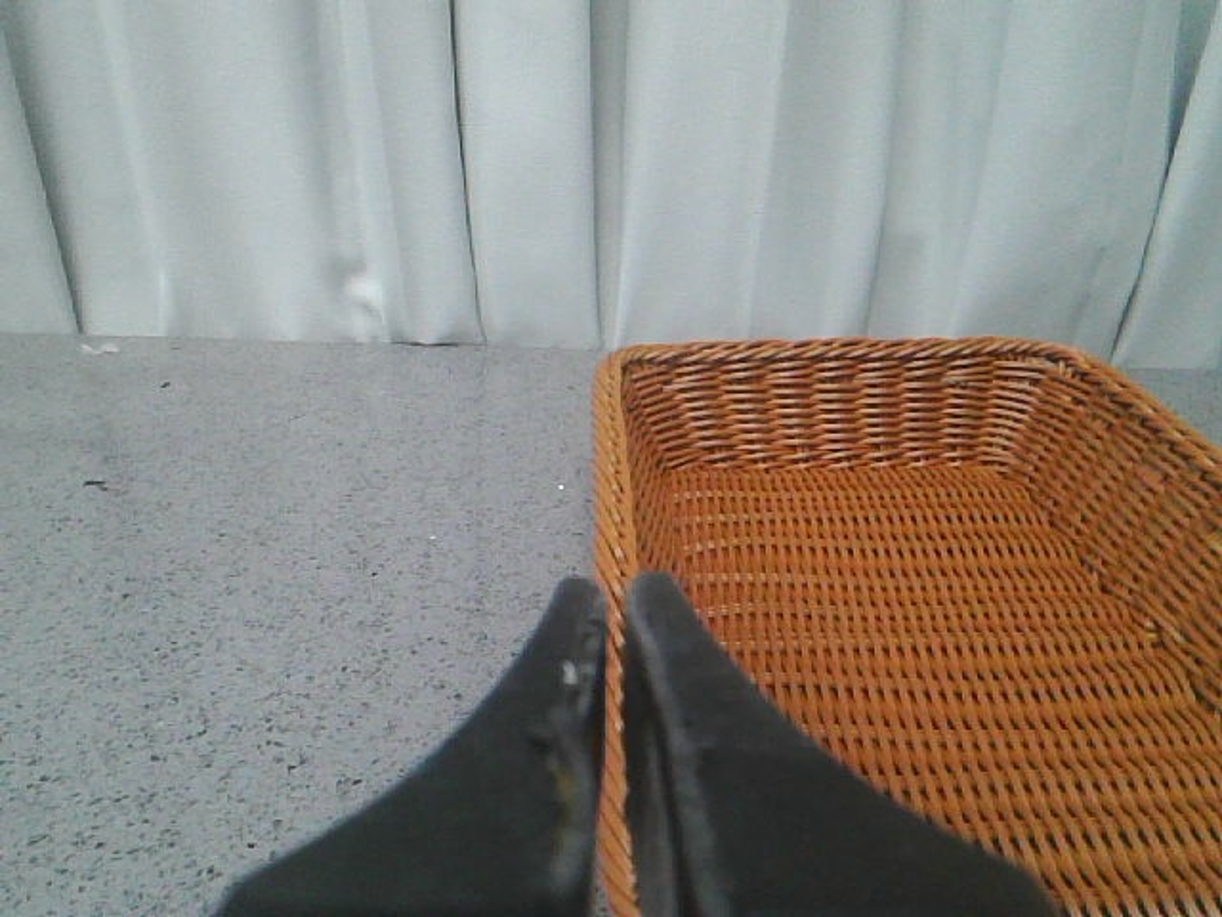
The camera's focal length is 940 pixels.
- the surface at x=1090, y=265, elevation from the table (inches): 3
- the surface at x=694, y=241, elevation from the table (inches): 3
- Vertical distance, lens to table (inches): 9
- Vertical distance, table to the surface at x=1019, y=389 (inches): 2
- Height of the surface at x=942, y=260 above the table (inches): 3
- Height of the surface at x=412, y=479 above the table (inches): 0
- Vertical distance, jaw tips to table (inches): 6
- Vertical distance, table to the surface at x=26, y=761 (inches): 0
